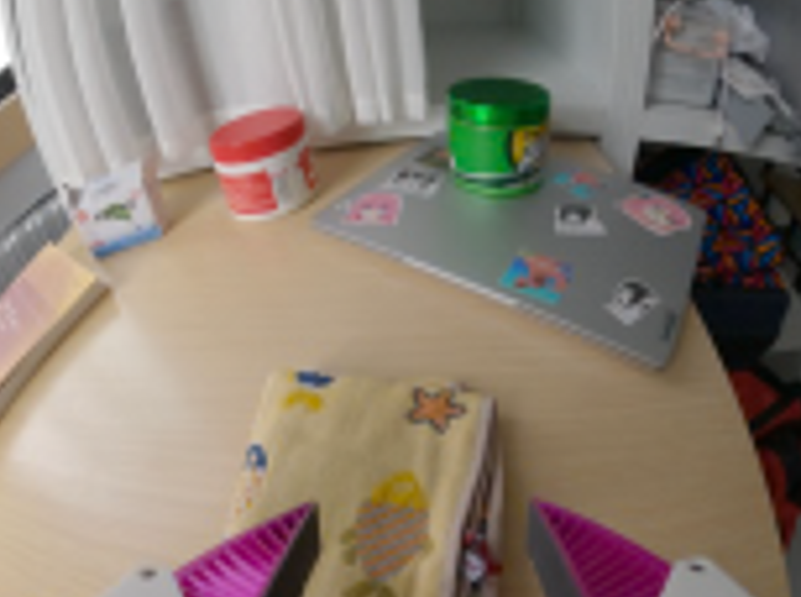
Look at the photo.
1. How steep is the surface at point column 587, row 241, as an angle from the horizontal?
1 deg
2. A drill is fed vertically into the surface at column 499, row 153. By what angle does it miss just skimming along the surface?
2 deg
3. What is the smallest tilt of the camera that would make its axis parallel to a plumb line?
47 deg
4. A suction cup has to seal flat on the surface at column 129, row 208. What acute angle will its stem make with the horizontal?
8 deg
